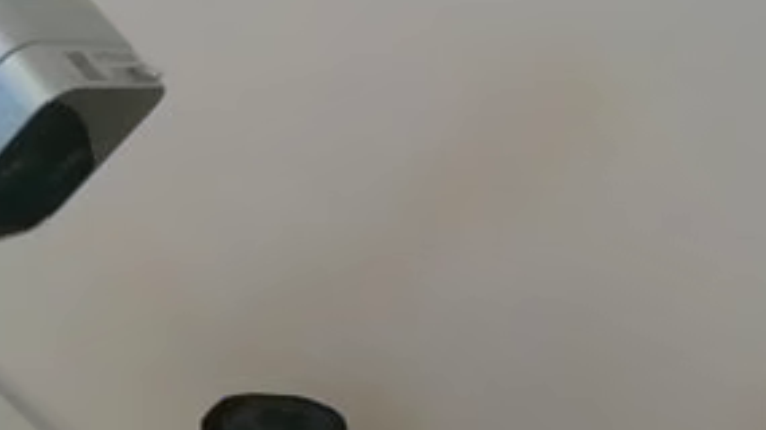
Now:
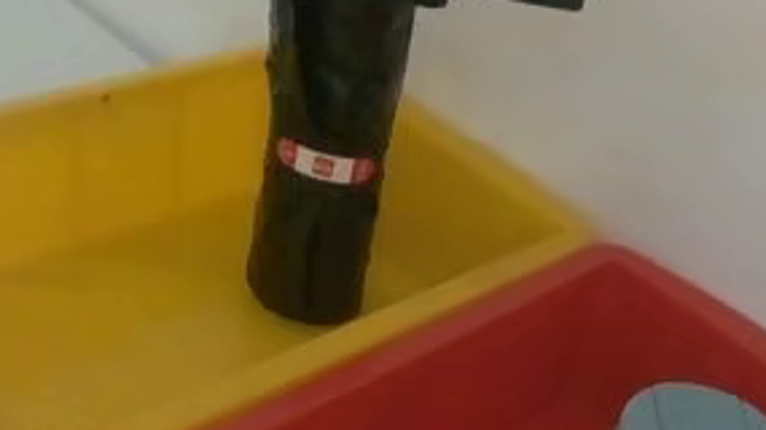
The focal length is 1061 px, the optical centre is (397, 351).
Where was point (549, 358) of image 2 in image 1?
out of view
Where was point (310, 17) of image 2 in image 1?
out of view
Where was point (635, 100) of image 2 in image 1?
out of view
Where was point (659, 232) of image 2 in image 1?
out of view
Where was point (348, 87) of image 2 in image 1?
out of view
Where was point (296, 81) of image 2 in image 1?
out of view
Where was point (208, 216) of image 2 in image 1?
out of view
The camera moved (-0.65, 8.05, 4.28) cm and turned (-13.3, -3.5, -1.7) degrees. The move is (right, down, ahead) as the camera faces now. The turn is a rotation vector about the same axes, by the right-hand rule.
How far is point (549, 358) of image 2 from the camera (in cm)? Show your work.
Same point in image 1: out of view, so can't triangulate
Depth by eye ~ 37.0 cm
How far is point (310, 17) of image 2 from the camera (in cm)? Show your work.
Same point in image 1: out of view, so can't triangulate
Depth by eye ~ 33.5 cm
